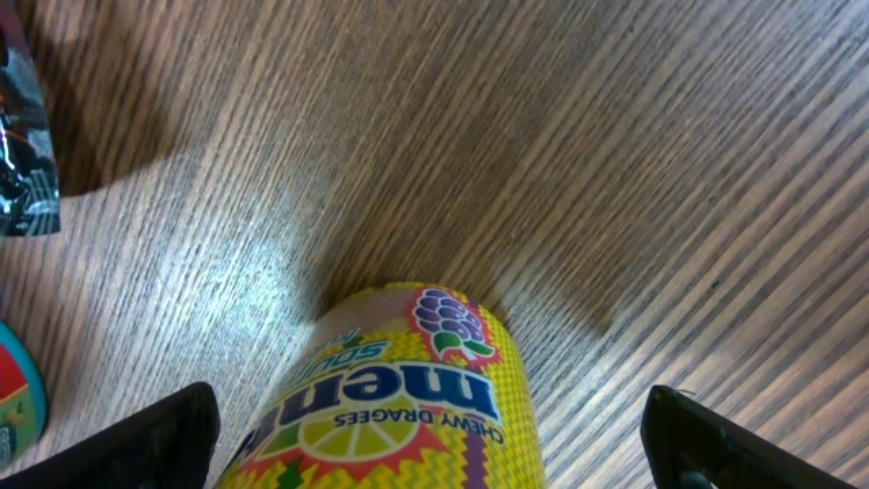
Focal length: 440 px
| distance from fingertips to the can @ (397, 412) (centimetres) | 2.7 |
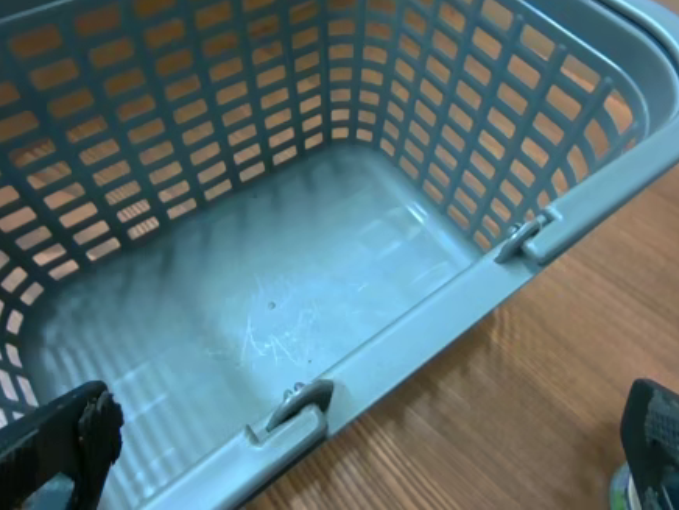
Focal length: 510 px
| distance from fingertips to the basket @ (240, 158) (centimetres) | 39.4 |
